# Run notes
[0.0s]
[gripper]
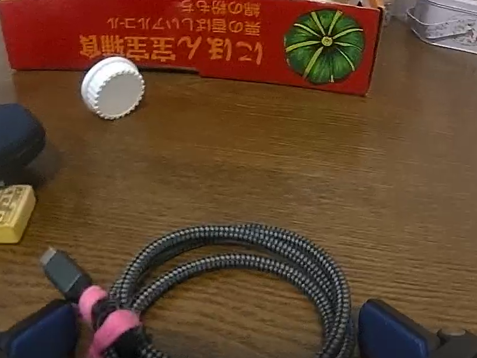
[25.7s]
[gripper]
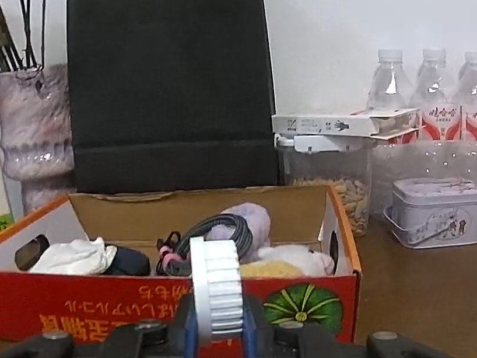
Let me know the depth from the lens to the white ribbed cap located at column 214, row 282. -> About 12.9 centimetres
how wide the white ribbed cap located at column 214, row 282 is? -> About 1.5 centimetres
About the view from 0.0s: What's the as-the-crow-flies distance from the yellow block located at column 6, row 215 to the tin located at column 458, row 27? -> About 49.4 centimetres
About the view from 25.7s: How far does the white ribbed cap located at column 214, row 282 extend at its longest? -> About 3.2 centimetres
